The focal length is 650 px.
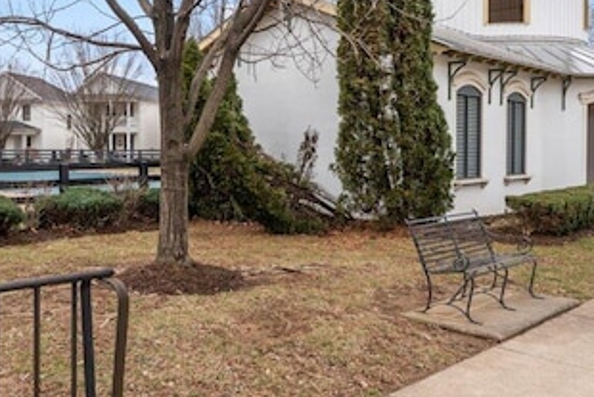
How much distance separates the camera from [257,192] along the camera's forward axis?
36.1 feet

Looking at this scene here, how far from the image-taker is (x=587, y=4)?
1884 centimetres

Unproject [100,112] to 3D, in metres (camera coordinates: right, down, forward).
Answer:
(-10.63, -4.67, 33.79)

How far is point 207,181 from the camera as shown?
12.4 m

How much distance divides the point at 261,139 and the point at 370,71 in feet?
10.4

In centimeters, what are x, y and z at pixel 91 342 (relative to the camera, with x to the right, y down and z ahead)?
(-102, 71, 309)

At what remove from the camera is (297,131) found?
12.8 meters

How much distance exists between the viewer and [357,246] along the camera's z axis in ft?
32.9

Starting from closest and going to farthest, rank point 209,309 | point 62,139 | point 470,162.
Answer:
point 209,309 < point 470,162 < point 62,139

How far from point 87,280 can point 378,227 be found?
8901 mm

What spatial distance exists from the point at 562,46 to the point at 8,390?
55.1 feet

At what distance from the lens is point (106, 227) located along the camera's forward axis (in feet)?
35.8

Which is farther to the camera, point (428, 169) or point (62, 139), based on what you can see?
point (62, 139)

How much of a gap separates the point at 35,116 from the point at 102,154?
70.6 feet

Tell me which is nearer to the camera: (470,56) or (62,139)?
(470,56)

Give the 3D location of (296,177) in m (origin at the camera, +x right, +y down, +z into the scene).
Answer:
(-0.05, -0.39, 11.81)

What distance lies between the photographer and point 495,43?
16.9 metres

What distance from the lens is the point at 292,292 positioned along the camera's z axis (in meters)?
6.70

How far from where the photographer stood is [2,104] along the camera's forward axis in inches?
1422

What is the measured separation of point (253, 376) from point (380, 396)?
0.81 meters

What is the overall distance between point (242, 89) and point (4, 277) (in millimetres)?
7771

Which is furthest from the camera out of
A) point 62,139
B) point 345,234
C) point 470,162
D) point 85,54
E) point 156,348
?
point 62,139

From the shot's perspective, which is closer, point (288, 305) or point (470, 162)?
point (288, 305)
